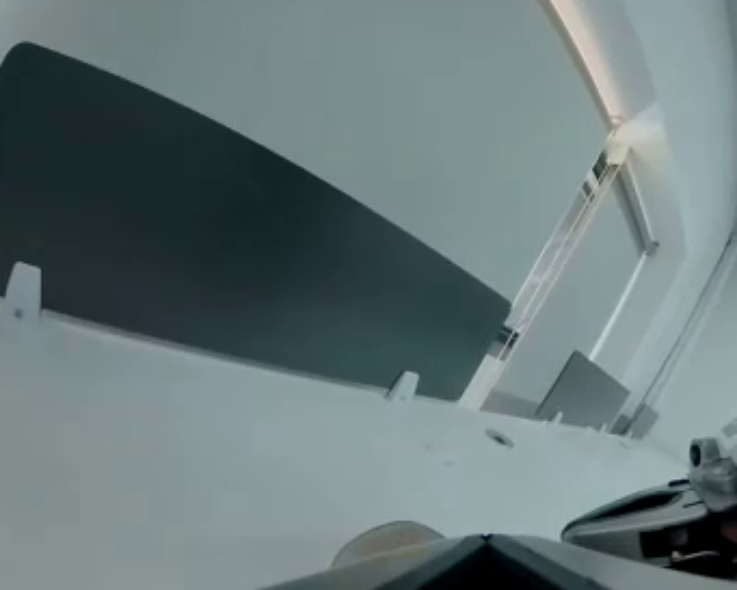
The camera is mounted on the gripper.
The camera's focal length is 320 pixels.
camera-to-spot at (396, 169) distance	66.0 cm.
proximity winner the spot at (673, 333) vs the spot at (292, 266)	The spot at (292, 266).
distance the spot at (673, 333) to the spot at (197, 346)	272.1 cm.
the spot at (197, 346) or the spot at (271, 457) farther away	The spot at (197, 346).
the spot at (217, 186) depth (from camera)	37.4 cm.
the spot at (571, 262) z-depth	106.6 cm.
